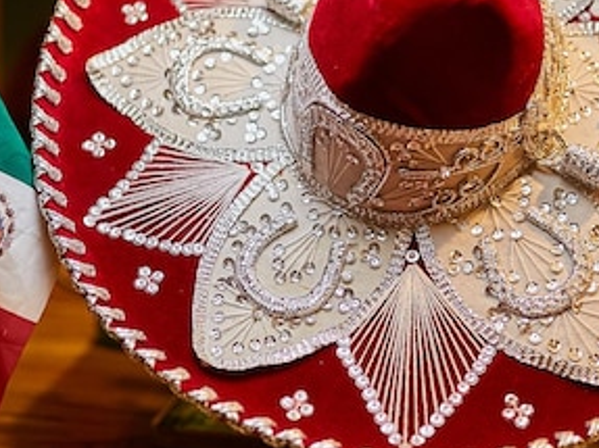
Tell me how far into the scene the hat band sits, measured from the camera. -> 102.8 cm.
Along the viewing direction, how far away is the red velvet crown @ x=430, y=21? -> 95.8 cm.
Determine the distance from the hat band @ x=395, y=157 to the red velvet crown @ x=430, y=21. -> 10.8 cm.
the depth at the point at x=170, y=251? -> 109.4 cm.
The point at x=416, y=371 — depth? -> 103.1 cm.
How far off is the point at x=101, y=144 from whoever took this picture? -> 111.4 cm.
Checking: how far is the point at x=591, y=101 from my camera right now? -> 109.5 cm.
